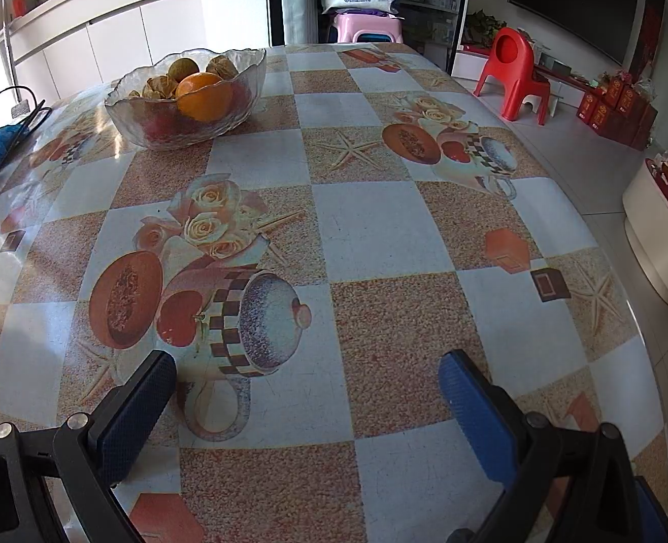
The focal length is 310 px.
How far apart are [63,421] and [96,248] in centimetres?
9.6

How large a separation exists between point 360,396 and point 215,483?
62 mm

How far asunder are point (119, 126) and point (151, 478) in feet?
0.668

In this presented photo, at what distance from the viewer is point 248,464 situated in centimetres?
9.1

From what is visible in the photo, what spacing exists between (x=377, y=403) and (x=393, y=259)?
0.067m

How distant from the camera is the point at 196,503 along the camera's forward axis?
0.259 feet

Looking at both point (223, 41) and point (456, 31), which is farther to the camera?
point (456, 31)

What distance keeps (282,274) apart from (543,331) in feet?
0.423

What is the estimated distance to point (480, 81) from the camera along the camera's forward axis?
5.136ft

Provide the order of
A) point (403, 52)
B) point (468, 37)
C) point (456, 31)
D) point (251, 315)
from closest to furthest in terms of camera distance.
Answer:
point (251, 315)
point (403, 52)
point (456, 31)
point (468, 37)

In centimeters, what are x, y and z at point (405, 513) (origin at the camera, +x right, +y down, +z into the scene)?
(2.7, 8.4, 8.3)

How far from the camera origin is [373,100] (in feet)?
0.790

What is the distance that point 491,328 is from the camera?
4.99 inches

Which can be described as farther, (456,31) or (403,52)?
(456,31)

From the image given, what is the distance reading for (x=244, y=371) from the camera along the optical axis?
0.110 metres

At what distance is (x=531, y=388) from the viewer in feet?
0.361

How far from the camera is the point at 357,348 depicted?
0.119 metres

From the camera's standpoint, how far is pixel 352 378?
4.41 inches

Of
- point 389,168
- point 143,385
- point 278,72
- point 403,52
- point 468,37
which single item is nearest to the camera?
point 143,385

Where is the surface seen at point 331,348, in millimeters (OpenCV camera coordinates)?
(-1, 30, 118)

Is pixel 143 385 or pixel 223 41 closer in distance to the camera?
pixel 143 385

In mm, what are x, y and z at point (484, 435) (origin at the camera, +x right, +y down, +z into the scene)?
(45, 48, 75)

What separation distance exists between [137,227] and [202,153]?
0.072 m
